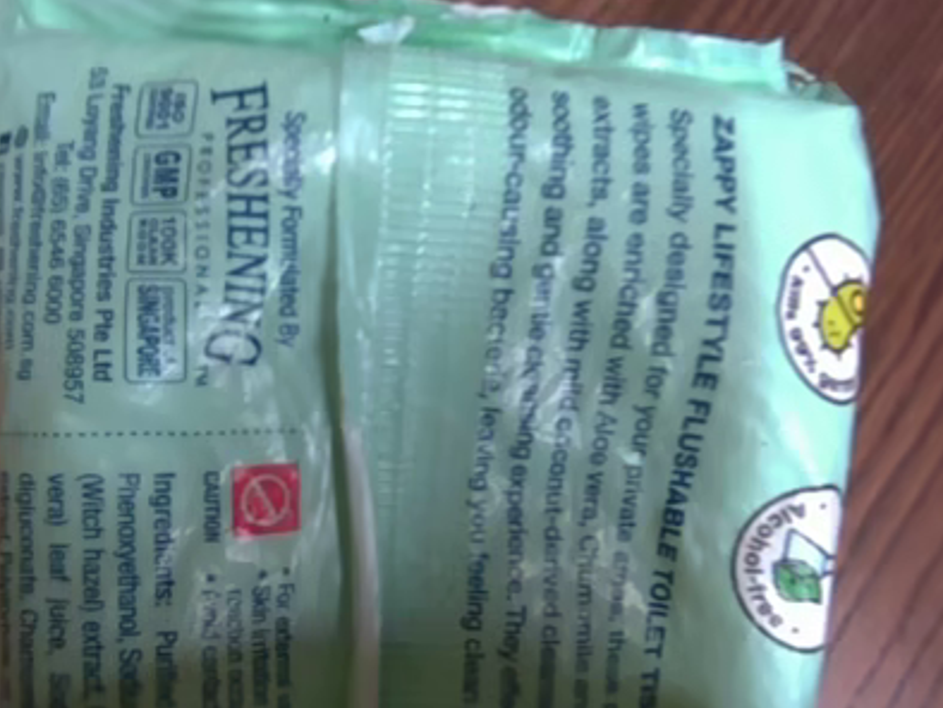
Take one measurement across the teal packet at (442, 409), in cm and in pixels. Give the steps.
True size ≈ 6.3 cm
Opposite edges: (3, 418), (850, 402)
Size in pixels = √((850 − 3)² + (418 − 402)²) = 847 px
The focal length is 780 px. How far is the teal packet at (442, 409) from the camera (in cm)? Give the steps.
Depth = focal length × true size / size in pixels = 780 × 6.3 / 847 = 5.8 cm
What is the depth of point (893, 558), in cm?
18.4
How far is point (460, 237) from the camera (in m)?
0.055
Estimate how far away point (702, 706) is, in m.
0.061
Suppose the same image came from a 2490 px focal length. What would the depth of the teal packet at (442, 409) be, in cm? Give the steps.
Depth = focal length × true size / size in pixels = 2490 × 6.3 / 847 = 18.5 cm
